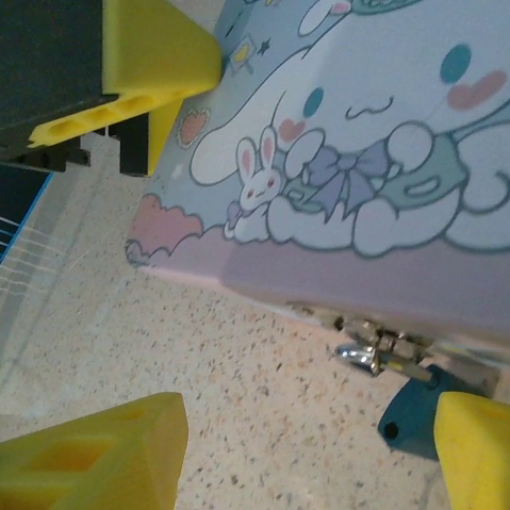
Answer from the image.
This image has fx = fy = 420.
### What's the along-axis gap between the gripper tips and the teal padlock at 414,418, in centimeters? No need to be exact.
1 centimeter more.

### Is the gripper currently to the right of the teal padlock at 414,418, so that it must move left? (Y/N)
N

